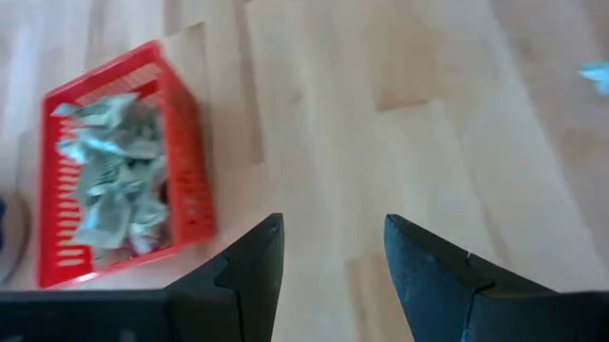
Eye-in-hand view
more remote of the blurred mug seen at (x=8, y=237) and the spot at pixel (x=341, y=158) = The blurred mug seen at (x=8, y=237).
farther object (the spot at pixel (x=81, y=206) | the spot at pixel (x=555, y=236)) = The spot at pixel (x=81, y=206).
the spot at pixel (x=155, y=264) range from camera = 23.8 cm.
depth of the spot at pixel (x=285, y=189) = 22.0 cm.
